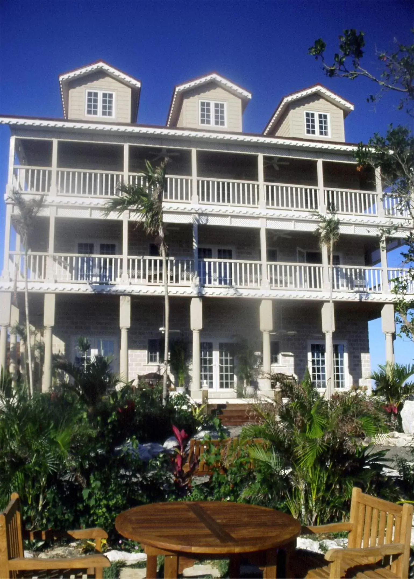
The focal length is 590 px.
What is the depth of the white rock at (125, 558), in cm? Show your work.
Endpoints: (104, 555), (146, 559)
Physical size ~ 38.5 cm
Size in pixels = sqrt((146 - 104)**2 + (559 - 555)**2) = 42 px
Depth = focal length * physical size / size in pixels = 590 * 38.5 / 42 = 540.8 cm
